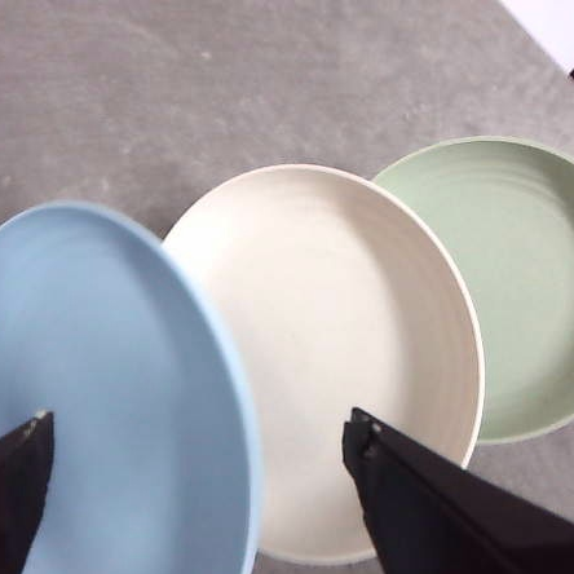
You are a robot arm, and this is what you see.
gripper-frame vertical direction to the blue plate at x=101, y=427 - down
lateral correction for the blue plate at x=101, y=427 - left
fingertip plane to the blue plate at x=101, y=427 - 9.2 cm
